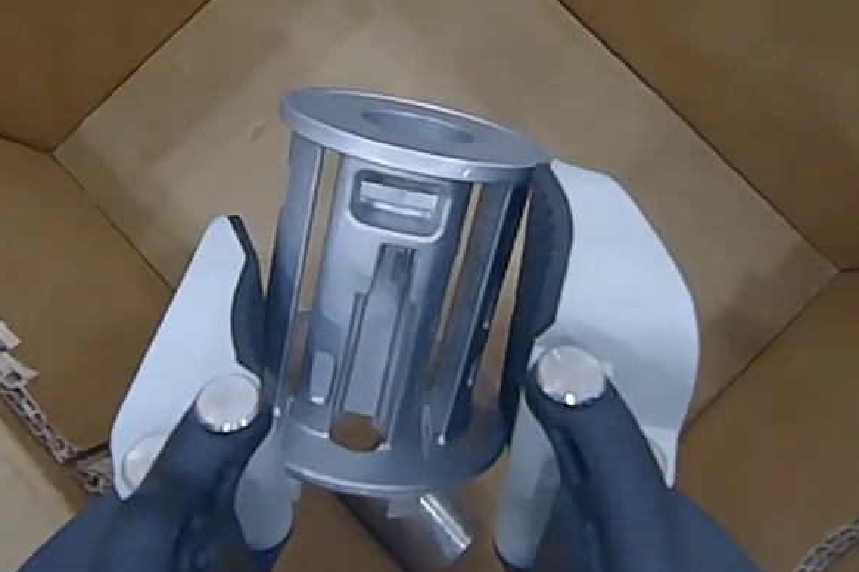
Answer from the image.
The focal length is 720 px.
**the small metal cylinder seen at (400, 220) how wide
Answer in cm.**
3.4 cm

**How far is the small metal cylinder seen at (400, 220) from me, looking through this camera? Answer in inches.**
4.0 in

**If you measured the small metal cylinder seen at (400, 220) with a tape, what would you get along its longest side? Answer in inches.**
2.4 in

